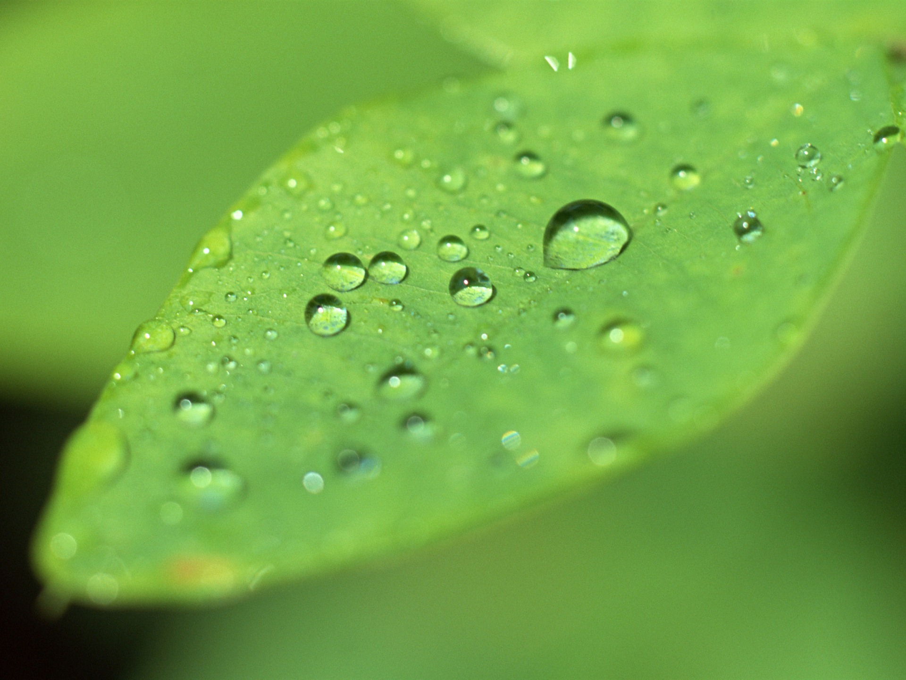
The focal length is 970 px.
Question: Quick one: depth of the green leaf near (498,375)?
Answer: Approximately 3.4 centimeters

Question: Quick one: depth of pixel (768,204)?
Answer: Approximately 3.6 centimeters

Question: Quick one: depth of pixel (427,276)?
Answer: Approximately 3.7 centimeters

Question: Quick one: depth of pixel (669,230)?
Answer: Approximately 3.7 centimeters

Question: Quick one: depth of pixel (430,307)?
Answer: Approximately 3.6 centimeters

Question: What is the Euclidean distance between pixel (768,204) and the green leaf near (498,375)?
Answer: Approximately 1.2 centimeters

